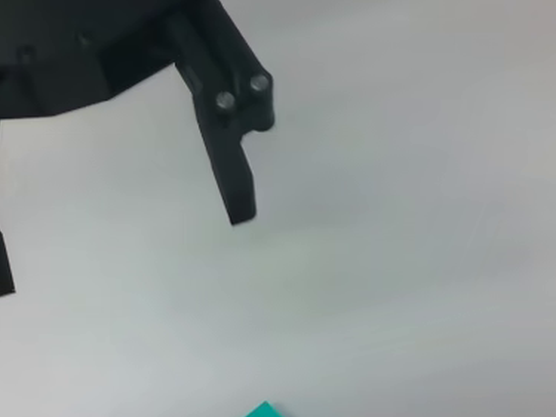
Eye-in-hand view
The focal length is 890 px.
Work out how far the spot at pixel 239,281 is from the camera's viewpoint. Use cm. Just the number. 43.8
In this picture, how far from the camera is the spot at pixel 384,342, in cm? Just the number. 39.3
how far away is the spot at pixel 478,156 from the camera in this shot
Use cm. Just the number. 46.8
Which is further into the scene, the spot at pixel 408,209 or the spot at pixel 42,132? spot at pixel 42,132
